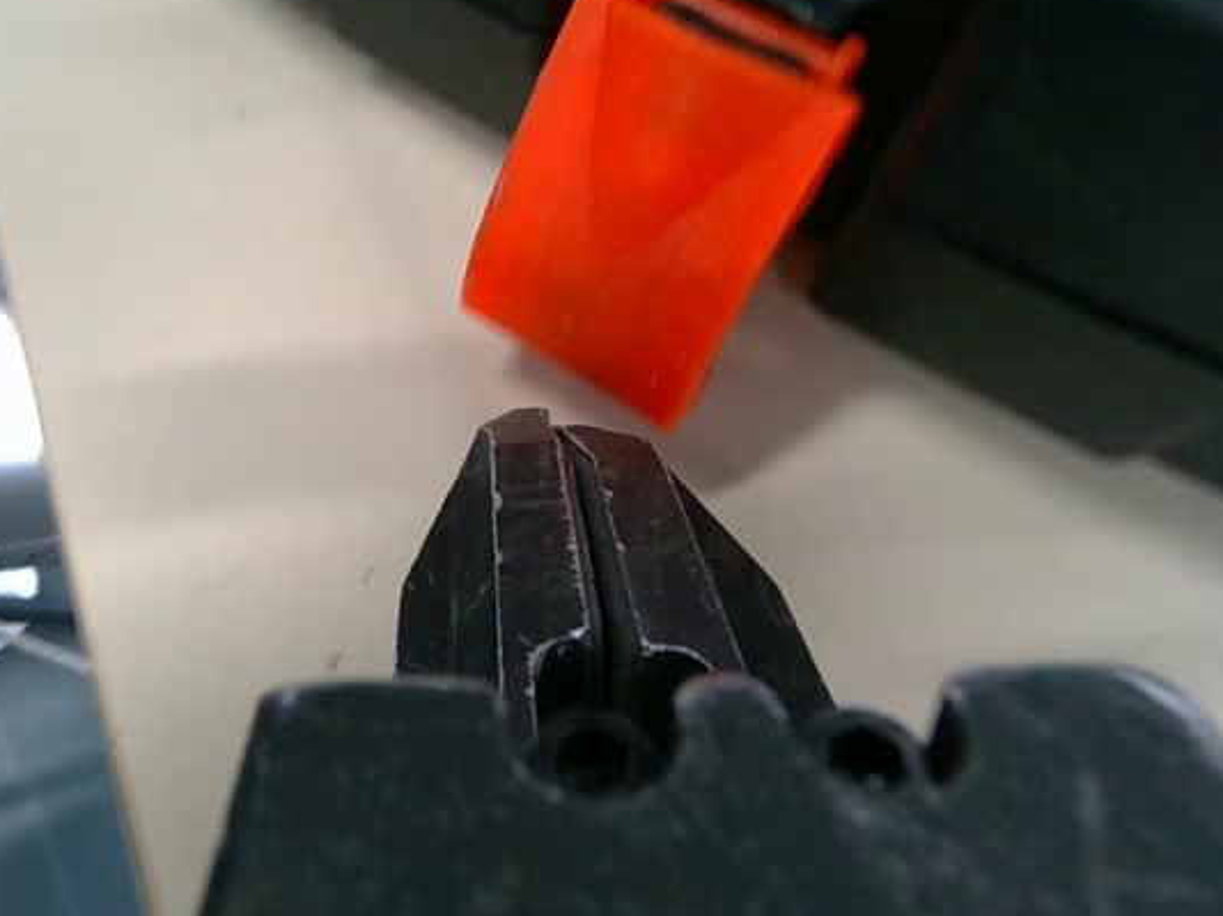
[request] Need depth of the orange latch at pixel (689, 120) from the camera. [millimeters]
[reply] 89mm
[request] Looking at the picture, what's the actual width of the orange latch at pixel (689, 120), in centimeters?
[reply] 2.9cm
